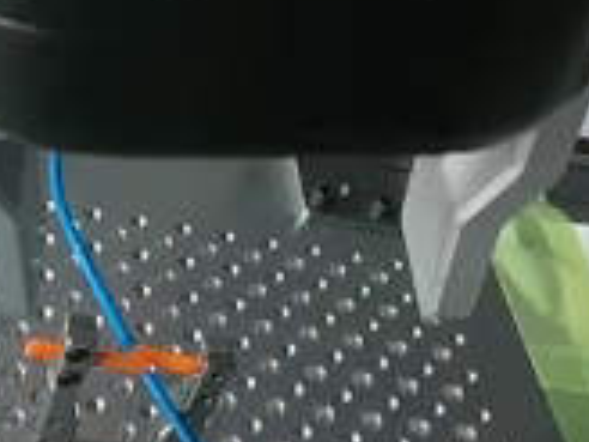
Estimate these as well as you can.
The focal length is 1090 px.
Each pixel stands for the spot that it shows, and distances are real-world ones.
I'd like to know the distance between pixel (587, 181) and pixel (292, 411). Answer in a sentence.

A straight line from pixel (587, 181) to pixel (292, 411) would be 27.5 cm long.

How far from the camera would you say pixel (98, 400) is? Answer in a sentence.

The depth of pixel (98, 400) is 38.7 cm.

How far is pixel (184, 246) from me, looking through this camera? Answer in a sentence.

Seen from the camera, pixel (184, 246) lies at a depth of 46.1 cm.

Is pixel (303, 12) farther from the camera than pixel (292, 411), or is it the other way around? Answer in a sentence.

Comparing pixel (292, 411) and pixel (303, 12), the more distant object is pixel (292, 411).

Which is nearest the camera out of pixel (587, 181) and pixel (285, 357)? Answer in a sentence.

Comparing pixel (587, 181) with pixel (285, 357), the nearer to the camera is pixel (285, 357).

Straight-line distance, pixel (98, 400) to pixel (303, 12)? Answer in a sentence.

A string stretched from pixel (98, 400) to pixel (303, 12) would measure 32.4 cm.

